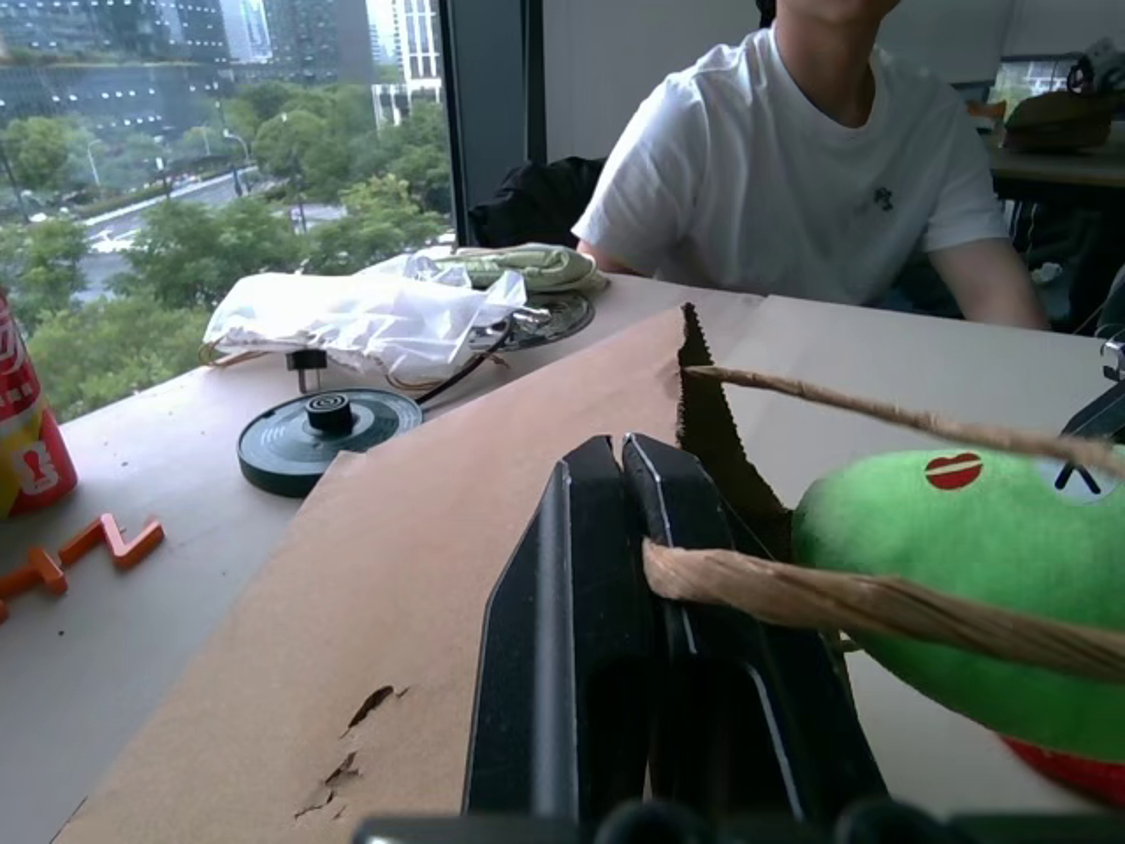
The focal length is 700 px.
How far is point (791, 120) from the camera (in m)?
0.779
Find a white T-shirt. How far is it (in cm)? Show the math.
Location: (735, 189)
Edge pixels: (619, 143), (993, 190)
Apparent span = √((993 − 619)² + (190 − 143)²) = 377 px
Real span ≈ 44.8 cm
Distance = focal length × real span ÷ apparent span = 700 × 44.8 ÷ 377 = 83.2 cm
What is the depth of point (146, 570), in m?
0.346
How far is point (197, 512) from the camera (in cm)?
38.5
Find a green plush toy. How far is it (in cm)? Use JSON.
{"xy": [1009, 531], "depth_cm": 9.9}
